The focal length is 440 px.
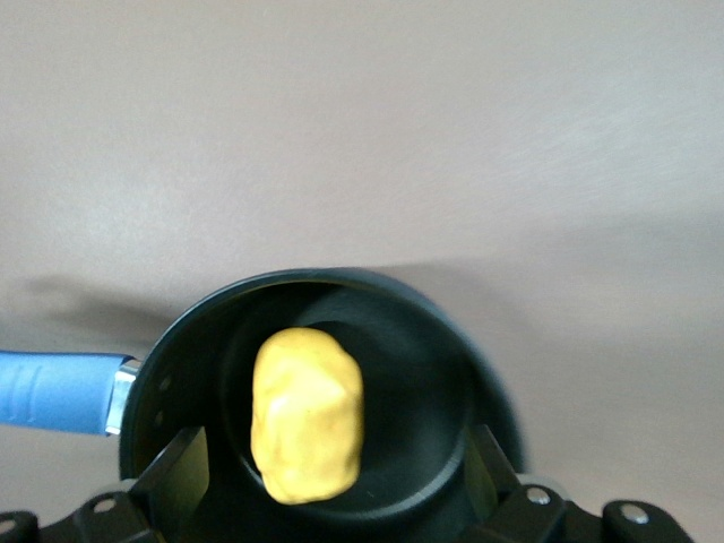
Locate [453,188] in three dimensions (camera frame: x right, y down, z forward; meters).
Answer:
(0.048, -0.046, 0.239)

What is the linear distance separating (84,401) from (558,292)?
23.7cm

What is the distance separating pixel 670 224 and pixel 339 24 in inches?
8.18

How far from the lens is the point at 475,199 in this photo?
23.8cm

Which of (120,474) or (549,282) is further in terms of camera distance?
(549,282)

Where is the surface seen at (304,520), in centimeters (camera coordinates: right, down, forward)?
(-3.5, 14.4, 25.2)

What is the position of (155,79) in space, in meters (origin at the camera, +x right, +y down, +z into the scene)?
(-0.121, -0.112, 0.250)

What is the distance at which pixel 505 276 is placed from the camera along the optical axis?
0.790ft

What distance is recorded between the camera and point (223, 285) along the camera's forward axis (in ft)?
0.840

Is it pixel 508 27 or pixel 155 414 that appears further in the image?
pixel 508 27

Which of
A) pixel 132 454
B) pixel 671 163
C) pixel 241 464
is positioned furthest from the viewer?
pixel 241 464

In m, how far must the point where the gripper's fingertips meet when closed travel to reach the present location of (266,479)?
0.058

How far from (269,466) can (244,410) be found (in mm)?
71

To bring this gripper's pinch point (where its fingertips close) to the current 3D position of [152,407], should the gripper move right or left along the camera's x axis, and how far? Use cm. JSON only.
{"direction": "left", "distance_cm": 8.2}

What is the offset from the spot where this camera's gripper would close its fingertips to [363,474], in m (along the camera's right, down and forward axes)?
(0.010, 0.057, 0.088)

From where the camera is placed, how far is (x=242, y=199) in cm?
25.0

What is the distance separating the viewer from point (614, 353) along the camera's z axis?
24.0 cm

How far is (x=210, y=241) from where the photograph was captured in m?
0.255

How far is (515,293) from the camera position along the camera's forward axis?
24.1 centimetres

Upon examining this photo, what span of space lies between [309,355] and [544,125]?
6.75 inches

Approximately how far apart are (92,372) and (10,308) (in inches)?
5.35

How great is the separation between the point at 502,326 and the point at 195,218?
18.6 cm

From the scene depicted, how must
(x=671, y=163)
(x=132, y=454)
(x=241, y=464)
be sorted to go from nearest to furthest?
(x=132, y=454)
(x=671, y=163)
(x=241, y=464)

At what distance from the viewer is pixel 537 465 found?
0.247 metres

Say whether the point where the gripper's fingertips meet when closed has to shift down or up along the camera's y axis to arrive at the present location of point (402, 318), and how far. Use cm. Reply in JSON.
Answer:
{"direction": "up", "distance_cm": 3.5}

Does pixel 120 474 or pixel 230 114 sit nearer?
pixel 120 474

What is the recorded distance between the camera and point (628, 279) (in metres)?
0.236
